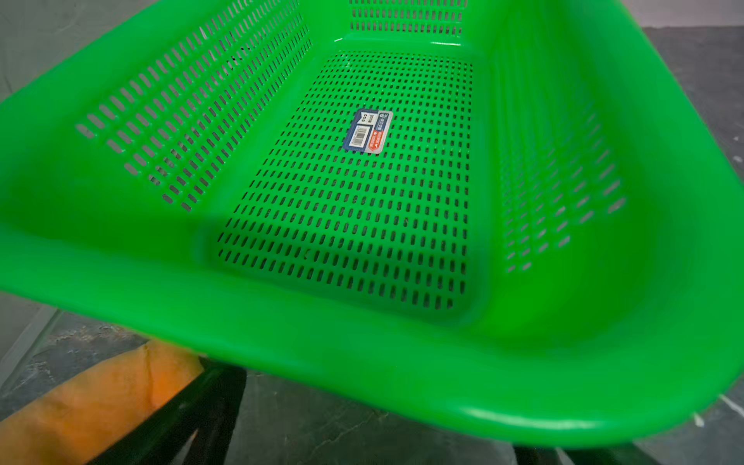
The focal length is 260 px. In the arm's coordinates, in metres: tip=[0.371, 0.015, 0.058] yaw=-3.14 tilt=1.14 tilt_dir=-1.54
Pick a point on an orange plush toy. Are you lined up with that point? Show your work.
Orange plush toy: pixel (100, 402)
Spot straight below the gripper: (376, 388)
Error right in the image ~ -0.109 m
Error up in the image ~ -0.008 m
Image right, in the arm's axes = (cos(yaw), sin(yaw)) = (cos(-3.14), sin(-3.14)) = (-1.000, -0.002)
Image up, in the arm's axes = (-sin(yaw), cos(yaw)) = (0.002, -1.000)
Move = error right * image right + error up * image up = -0.109 * (-1.000, -0.002) + (-0.008) * (0.002, -1.000) = (0.109, 0.008) m
Target = tip + move = (0.371, 0.015) + (0.109, 0.008) = (0.480, 0.023) m
Length of the move = sqrt(0.109**2 + 0.008**2) = 0.109 m
Lined up (within 0.02 m)? 0.109 >= 0.02, so no
